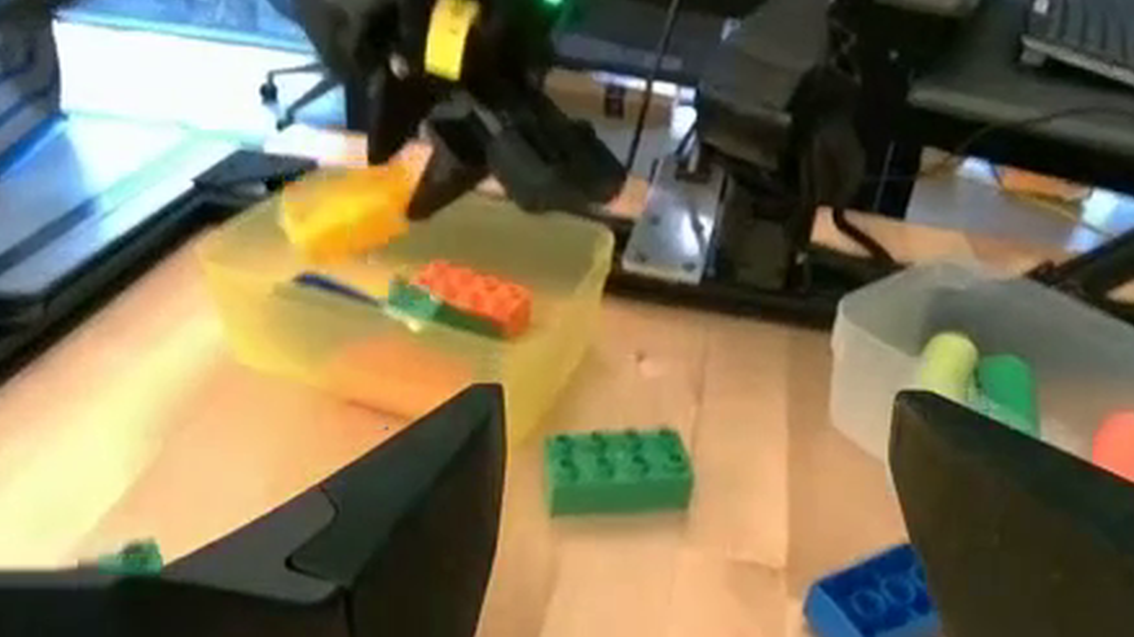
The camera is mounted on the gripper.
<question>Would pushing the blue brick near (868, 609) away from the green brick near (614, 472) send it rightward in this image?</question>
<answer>yes</answer>
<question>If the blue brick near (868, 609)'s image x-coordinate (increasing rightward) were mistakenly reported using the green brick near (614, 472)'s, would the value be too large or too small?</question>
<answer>too small</answer>
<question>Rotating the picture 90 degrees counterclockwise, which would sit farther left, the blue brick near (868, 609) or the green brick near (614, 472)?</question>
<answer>the green brick</answer>
